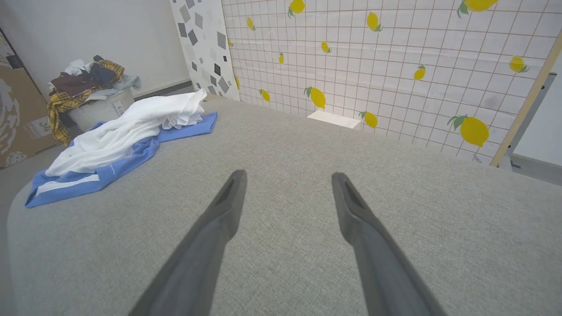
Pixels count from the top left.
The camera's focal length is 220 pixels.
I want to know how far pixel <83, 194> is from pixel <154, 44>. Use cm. about 185.5 centimetres
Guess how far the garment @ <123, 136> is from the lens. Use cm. about 35.9 centimetres
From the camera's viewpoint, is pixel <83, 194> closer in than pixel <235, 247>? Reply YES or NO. NO
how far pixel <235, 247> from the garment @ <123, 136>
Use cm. about 29.5 centimetres
